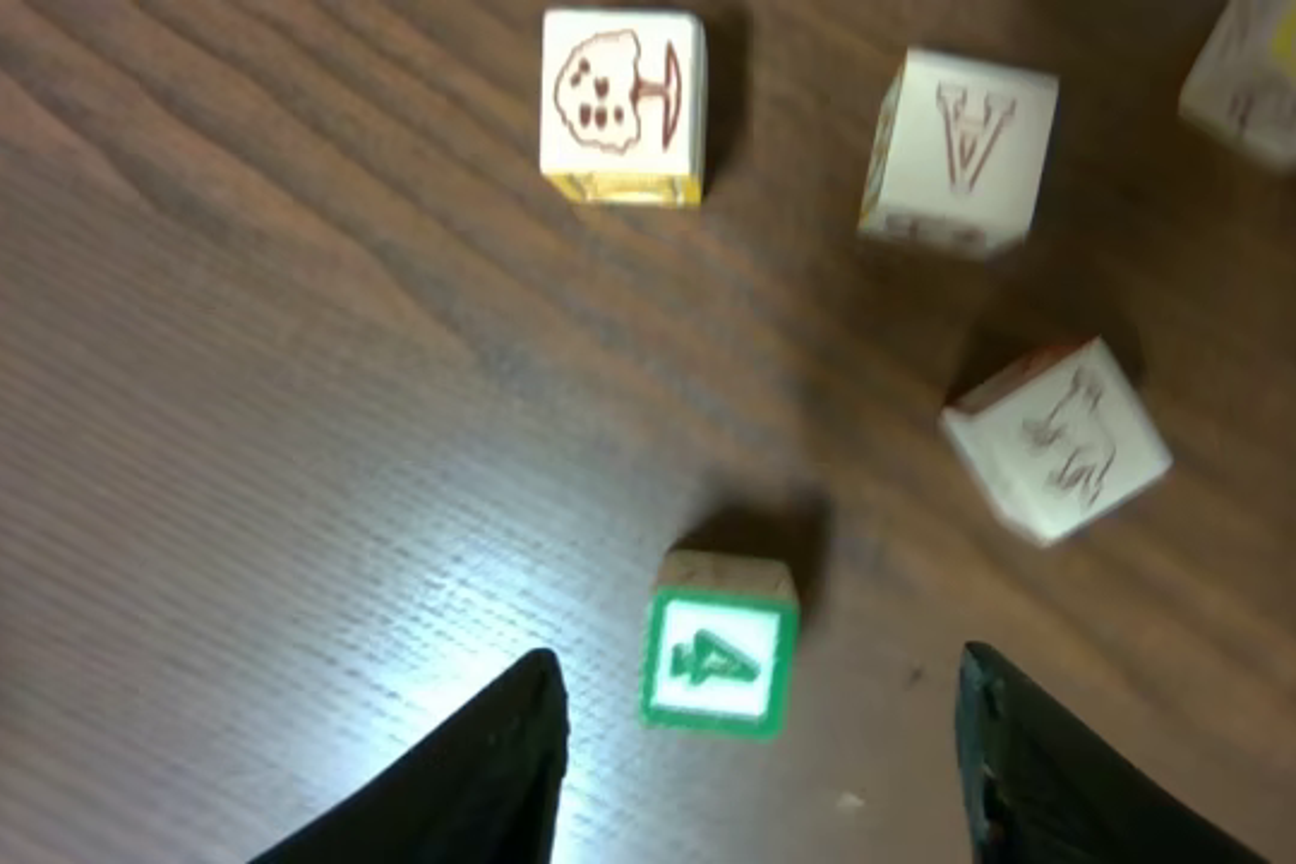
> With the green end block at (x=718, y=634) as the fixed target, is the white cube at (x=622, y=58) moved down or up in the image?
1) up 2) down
2
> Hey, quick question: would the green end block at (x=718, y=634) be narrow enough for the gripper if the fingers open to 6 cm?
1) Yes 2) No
1
